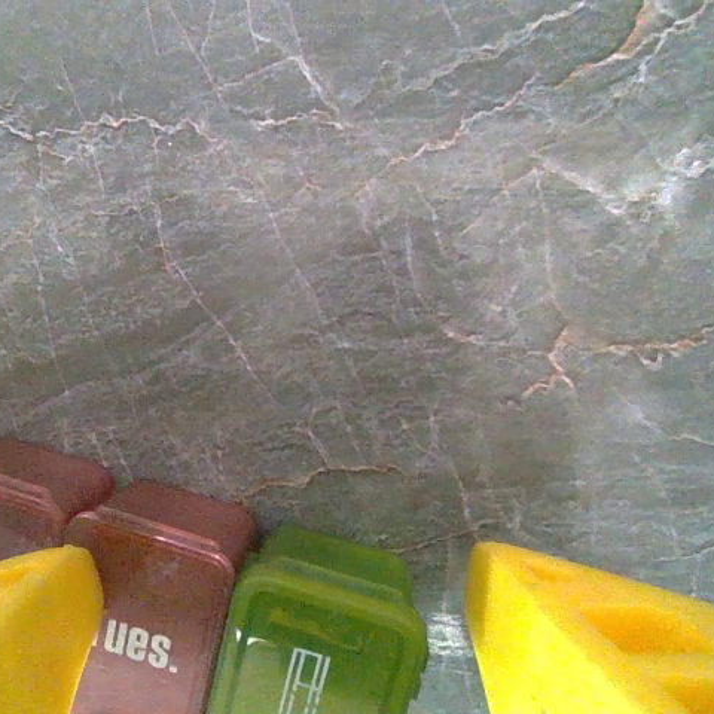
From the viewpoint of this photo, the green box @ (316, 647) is 0.08m away.
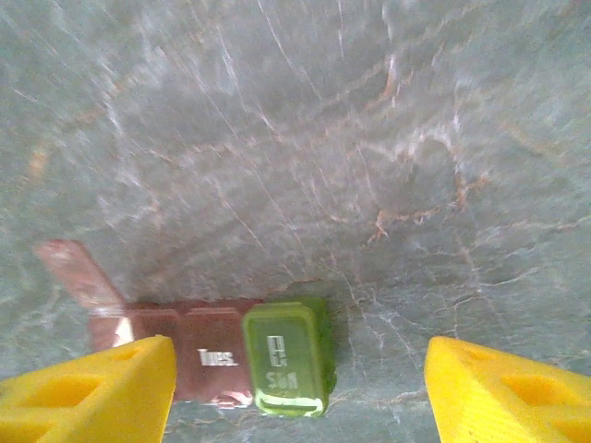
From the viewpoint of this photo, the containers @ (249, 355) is 0.14m away.
